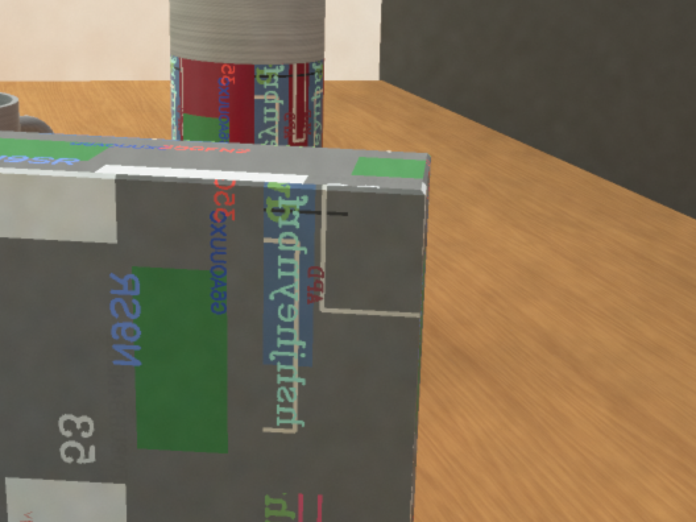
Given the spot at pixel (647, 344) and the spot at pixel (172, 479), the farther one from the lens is the spot at pixel (647, 344).
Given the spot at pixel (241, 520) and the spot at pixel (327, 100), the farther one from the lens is the spot at pixel (327, 100).
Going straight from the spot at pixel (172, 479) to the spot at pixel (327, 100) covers 123.3 centimetres.
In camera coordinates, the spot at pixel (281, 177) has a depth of 21.4 centimetres.
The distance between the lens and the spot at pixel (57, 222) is 21.5 centimetres.
